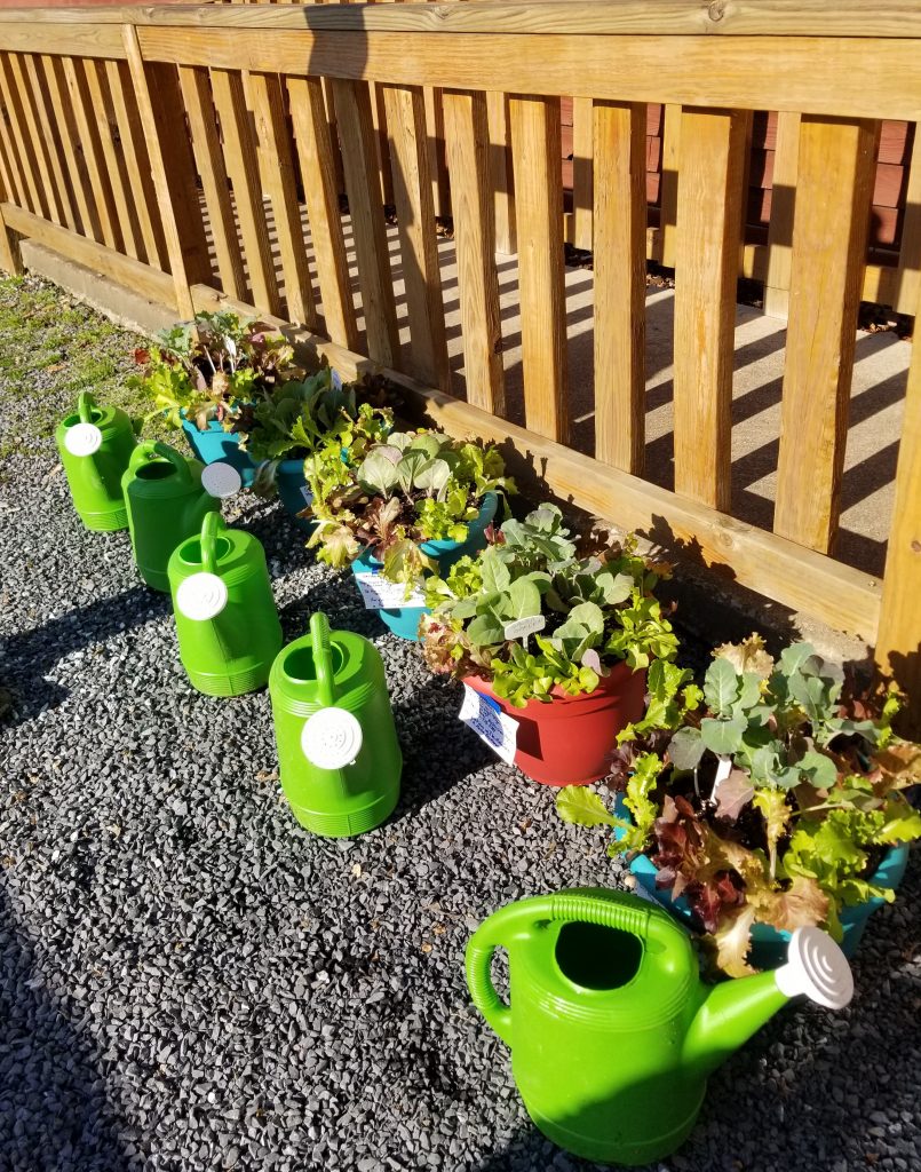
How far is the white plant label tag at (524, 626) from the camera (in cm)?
228.3
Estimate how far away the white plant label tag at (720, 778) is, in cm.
193.9
